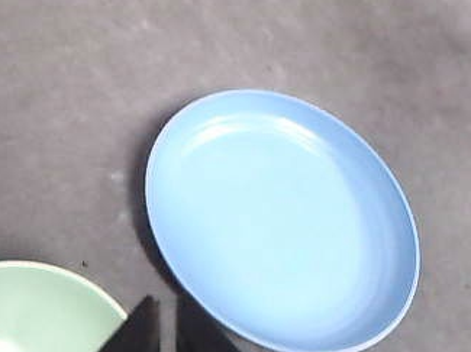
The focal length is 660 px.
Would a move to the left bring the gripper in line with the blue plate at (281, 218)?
no

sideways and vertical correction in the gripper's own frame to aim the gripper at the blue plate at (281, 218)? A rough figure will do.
right: 3 in, down: 5 in

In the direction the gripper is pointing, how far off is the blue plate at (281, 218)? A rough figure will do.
12 in

